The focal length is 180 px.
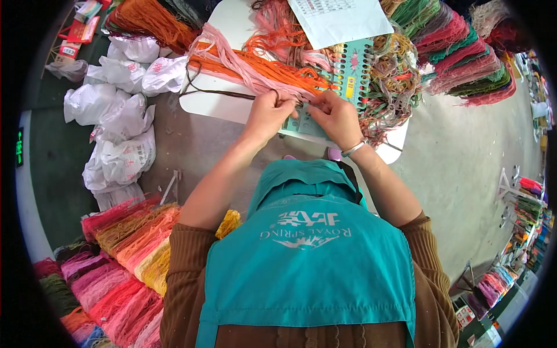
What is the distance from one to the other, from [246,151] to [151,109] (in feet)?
5.539

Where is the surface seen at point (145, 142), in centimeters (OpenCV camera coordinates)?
(-132.2, -25.5, 124.4)

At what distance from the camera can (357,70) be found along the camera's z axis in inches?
12.76

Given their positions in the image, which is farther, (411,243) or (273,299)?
(411,243)

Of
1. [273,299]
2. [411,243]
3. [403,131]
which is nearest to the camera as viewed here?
[273,299]

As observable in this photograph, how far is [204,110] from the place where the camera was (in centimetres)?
38.4

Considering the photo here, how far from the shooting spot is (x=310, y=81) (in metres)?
0.343

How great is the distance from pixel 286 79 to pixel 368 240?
0.332m

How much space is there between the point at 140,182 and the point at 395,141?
2.159 metres

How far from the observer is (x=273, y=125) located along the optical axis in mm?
298

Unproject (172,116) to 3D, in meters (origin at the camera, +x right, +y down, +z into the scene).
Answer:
(-1.102, -0.506, 1.380)

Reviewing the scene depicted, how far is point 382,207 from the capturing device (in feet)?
1.013

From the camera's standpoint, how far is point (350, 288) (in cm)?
13.6

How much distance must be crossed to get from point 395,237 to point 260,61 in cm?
41.6

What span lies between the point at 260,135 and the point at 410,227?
32.2 centimetres

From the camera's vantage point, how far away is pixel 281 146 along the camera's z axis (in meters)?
1.299

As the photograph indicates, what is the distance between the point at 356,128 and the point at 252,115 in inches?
7.46

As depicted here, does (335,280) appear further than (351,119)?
No

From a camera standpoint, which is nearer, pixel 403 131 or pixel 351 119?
pixel 351 119

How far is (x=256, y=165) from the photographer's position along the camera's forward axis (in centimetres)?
129.1

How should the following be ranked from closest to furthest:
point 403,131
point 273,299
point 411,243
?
1. point 273,299
2. point 411,243
3. point 403,131

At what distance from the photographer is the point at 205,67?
35.7cm

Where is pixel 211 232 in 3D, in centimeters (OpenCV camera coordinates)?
(-15.2, 12.3, 31.2)
